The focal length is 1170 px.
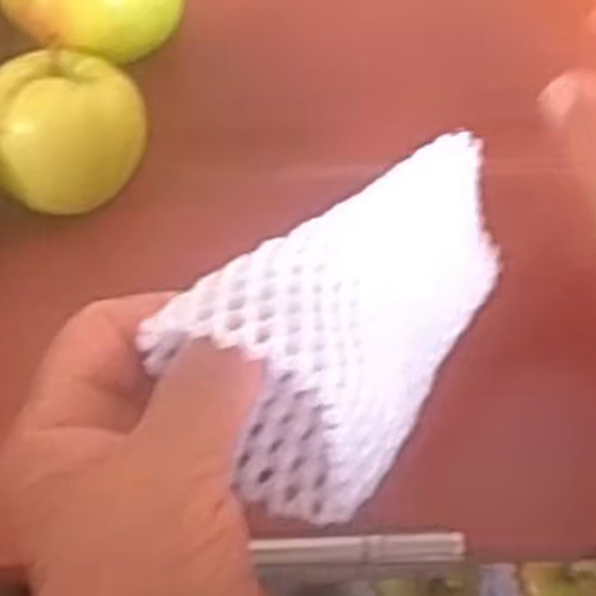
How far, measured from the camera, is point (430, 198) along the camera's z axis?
0.33 meters

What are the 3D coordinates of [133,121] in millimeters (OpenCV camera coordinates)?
(-58, -62, 408)

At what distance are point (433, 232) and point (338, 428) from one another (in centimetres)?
8.8

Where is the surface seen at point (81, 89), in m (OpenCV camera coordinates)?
(-0.073, -0.070, 0.391)

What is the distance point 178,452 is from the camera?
266 mm

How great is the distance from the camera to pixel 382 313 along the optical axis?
11.90 inches

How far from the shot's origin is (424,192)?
0.33 m

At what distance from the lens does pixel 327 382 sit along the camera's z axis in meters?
0.26

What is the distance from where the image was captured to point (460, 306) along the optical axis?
0.34m

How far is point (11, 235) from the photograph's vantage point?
1.500ft

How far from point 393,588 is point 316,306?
1.188 ft

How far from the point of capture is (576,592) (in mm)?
619

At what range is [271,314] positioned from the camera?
0.27m

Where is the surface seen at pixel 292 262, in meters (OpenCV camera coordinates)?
(-0.001, -0.009, 0.291)
